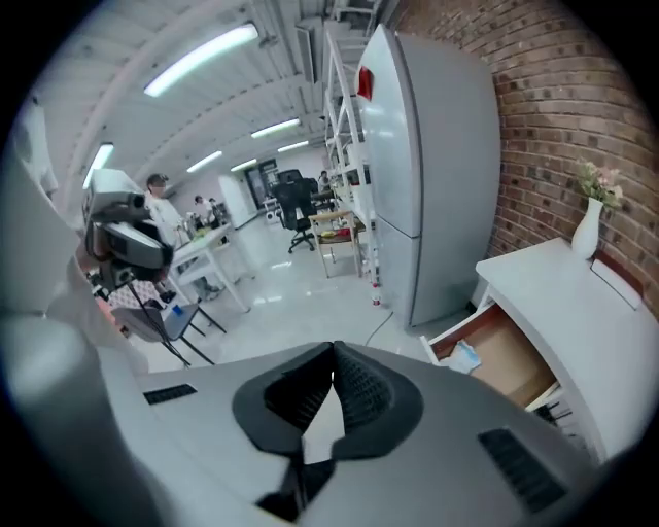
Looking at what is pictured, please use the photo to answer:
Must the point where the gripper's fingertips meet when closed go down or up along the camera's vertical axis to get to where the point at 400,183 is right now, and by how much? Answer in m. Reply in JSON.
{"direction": "up", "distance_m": 0.410}

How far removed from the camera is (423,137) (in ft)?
1.446

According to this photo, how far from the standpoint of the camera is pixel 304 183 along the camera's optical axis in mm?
2078

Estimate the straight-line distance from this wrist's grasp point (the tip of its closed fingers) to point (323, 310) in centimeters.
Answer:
138.0

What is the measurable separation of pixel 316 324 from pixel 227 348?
0.889 meters

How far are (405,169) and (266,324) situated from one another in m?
1.586

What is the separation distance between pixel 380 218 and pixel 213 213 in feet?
15.474

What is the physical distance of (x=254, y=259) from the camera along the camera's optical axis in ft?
8.879

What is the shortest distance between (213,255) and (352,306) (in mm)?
1321

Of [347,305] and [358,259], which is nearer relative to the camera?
[347,305]

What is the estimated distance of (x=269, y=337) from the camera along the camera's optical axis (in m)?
1.252

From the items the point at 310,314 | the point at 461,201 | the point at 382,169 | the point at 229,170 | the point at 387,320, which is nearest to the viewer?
the point at 461,201

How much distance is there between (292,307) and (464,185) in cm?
162.1

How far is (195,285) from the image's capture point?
171.5 cm

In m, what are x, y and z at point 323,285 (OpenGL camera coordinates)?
(-0.090, -0.260, -1.738)

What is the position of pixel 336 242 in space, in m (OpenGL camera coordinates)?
(0.045, 0.209, -1.605)

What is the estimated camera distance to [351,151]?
3.971ft

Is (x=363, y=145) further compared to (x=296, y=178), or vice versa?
(x=296, y=178)

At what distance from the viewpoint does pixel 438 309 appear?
3.209 ft

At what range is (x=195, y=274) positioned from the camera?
120.9cm

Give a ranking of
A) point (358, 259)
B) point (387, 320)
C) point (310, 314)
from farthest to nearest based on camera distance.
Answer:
point (358, 259), point (310, 314), point (387, 320)

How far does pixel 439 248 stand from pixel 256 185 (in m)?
5.621

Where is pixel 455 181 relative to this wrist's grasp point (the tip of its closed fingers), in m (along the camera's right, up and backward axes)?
(0.553, 0.410, -0.429)

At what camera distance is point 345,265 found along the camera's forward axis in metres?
2.027

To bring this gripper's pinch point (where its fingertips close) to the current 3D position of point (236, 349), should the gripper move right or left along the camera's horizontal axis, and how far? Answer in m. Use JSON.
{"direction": "left", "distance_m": 0.851}

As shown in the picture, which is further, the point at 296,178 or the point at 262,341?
the point at 296,178

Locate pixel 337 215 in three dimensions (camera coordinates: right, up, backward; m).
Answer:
(0.047, 0.413, -1.337)
